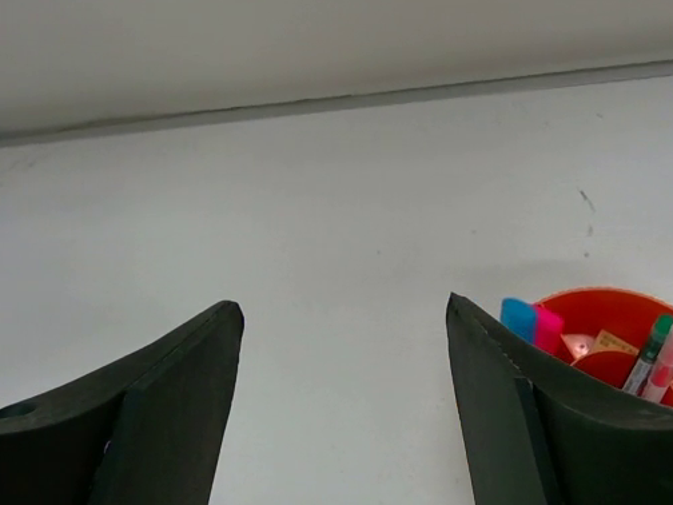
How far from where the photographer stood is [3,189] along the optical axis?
66.1 cm

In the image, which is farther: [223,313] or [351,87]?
[351,87]

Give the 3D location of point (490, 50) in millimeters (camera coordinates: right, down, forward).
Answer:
(145, -191, 485)

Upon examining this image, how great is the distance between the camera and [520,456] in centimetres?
8.1

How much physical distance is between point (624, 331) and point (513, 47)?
0.28m

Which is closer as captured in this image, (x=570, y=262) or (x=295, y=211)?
(x=570, y=262)

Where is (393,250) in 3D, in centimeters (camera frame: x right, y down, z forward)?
(5.1, -0.2, 47.3)

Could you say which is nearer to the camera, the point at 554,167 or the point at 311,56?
the point at 554,167

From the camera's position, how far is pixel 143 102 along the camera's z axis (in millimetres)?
614

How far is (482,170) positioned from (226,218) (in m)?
0.26

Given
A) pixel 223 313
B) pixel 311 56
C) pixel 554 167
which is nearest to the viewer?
pixel 223 313

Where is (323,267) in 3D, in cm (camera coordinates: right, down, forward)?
(-1.1, 1.4, 48.8)

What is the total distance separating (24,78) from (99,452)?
0.65 metres

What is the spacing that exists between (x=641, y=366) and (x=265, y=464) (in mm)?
298

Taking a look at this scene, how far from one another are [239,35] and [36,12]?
0.627ft

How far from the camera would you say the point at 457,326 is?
13.3 centimetres

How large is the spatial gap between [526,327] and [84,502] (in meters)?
0.27

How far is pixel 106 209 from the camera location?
1.956 ft

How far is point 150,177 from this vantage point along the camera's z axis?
595mm

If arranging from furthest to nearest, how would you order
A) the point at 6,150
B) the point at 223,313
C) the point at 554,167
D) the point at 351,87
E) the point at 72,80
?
1. the point at 6,150
2. the point at 72,80
3. the point at 351,87
4. the point at 554,167
5. the point at 223,313

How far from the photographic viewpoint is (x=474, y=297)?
43.5 centimetres

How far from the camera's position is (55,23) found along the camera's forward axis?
511 mm

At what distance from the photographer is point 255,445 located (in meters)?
0.44
